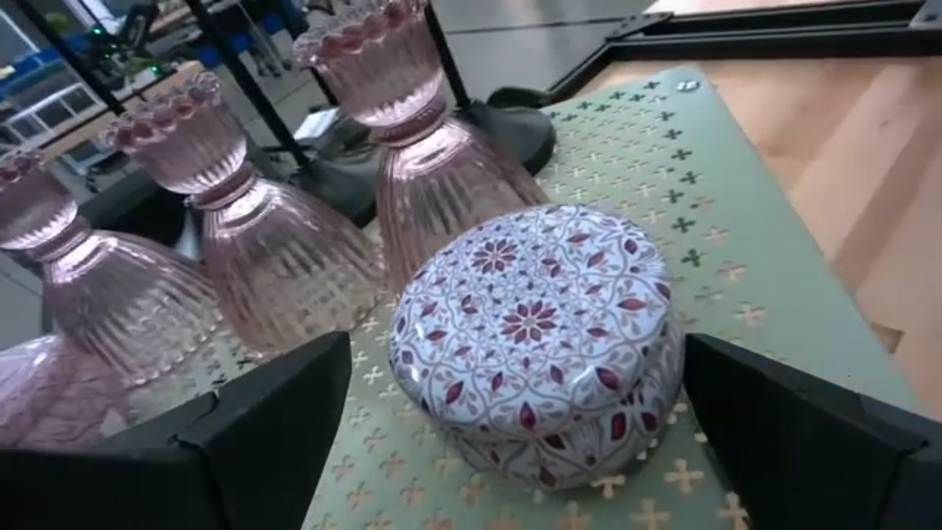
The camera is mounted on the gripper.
wrist image vertical delta from the gripper axis to the small round patterned candle holder at (533, 342) (cm; use signs: + is up): 1.5
the small round patterned candle holder at (533, 342) camera depth (cm): 8.3
